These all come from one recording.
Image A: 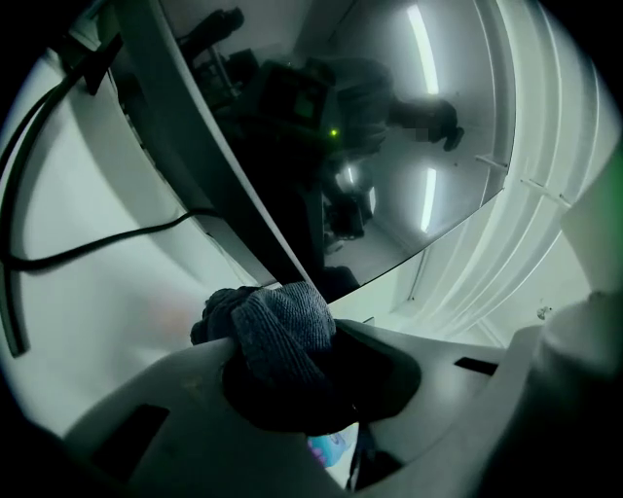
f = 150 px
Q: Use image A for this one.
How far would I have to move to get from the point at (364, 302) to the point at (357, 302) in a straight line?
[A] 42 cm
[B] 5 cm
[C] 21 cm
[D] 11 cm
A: [D]
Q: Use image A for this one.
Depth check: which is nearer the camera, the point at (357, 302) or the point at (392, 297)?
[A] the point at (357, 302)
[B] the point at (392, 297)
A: [A]
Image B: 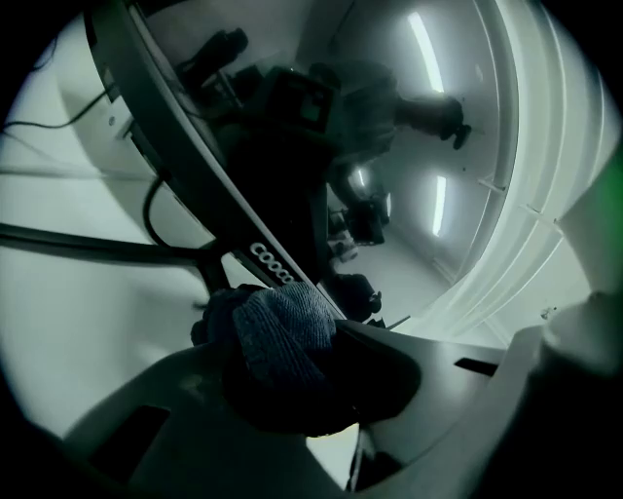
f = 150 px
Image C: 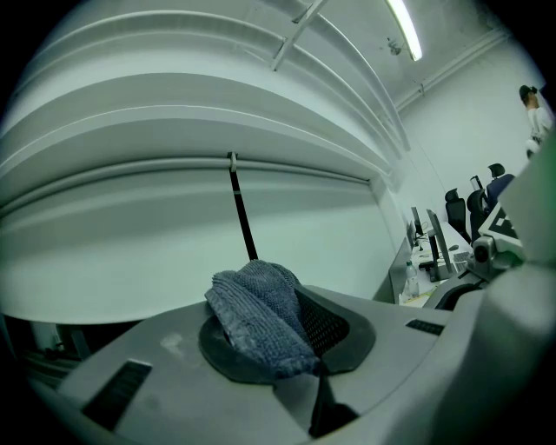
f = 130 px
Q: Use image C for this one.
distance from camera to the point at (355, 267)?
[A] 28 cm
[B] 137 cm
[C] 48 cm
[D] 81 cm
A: [D]
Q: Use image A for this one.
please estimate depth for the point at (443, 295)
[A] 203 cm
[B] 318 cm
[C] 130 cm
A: [C]
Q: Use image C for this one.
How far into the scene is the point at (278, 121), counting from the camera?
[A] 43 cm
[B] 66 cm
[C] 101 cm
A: [B]
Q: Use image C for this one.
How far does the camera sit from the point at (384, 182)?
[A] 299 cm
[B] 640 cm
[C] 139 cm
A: [C]
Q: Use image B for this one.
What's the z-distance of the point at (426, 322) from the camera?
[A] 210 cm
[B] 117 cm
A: [A]
